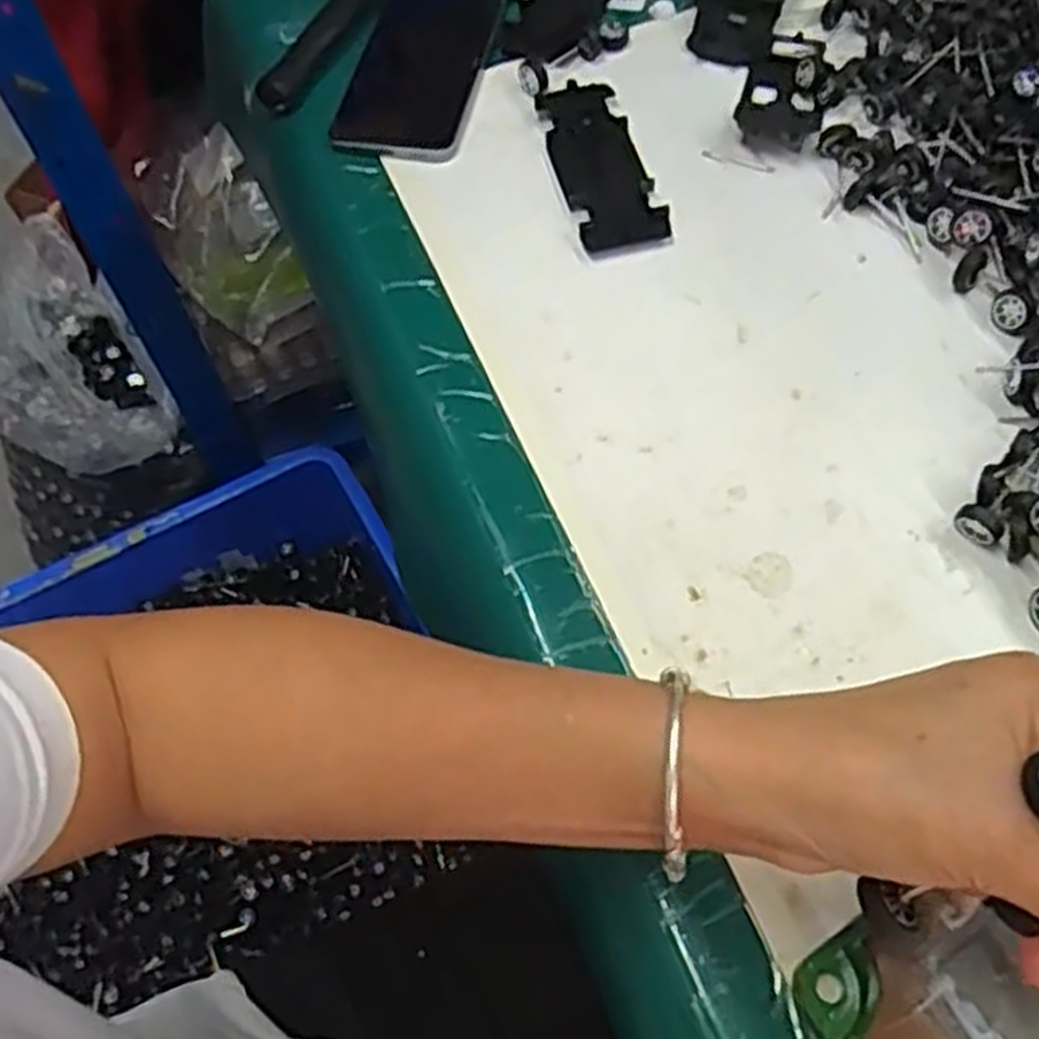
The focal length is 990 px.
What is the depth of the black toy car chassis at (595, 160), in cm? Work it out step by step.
Opposite edges: (569, 83), (634, 251)
True size ≈ 10.0 cm
Size in the image = √((634 - 569)² + (251 - 83)²) = 180 px
Depth = focal length × true size / size in the image = 990 × 10.0 / 180 = 55.0 cm
